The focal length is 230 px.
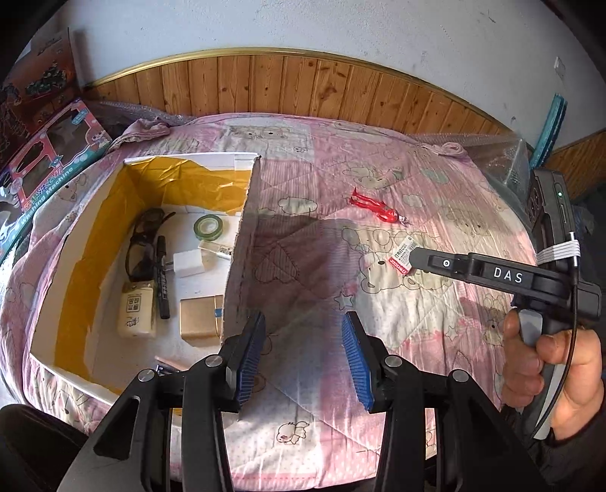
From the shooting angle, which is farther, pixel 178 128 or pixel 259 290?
pixel 178 128

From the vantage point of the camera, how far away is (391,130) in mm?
649

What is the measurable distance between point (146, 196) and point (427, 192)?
23.70 inches

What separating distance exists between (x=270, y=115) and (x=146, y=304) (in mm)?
605

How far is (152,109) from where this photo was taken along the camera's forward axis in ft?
1.65

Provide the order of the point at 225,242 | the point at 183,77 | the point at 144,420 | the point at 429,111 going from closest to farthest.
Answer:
the point at 144,420 → the point at 225,242 → the point at 183,77 → the point at 429,111

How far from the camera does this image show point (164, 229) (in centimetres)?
33.6

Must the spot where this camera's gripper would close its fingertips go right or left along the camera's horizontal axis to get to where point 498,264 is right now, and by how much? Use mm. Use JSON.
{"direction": "right", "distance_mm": 128}

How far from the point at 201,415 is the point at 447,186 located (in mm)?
698

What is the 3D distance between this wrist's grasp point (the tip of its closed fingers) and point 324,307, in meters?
0.18

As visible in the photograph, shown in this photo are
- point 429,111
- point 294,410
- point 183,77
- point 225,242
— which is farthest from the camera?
point 429,111

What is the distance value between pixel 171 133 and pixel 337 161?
1.589 feet

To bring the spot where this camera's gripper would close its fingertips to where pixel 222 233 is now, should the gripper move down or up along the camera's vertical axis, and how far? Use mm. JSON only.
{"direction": "up", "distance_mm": 71}

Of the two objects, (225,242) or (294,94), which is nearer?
(225,242)

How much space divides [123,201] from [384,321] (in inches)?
17.06

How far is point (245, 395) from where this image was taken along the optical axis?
0.236ft

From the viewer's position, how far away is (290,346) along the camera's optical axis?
0.27 metres

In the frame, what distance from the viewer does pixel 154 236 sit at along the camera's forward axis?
0.31 m

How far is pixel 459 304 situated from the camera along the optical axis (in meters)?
0.33

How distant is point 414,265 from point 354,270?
15.1 cm

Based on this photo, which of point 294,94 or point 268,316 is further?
point 294,94

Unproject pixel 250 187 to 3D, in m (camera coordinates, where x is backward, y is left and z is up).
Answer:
(-0.237, 0.056, 0.073)

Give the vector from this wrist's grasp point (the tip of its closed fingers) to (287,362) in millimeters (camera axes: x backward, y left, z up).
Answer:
(-123, 18, -90)

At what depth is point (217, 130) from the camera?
54.5 cm

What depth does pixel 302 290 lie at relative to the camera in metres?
0.31

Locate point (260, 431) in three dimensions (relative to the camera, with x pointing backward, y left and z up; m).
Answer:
(-0.200, 0.046, -0.192)

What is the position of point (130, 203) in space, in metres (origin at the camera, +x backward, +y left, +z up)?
(-0.297, 0.284, 0.087)
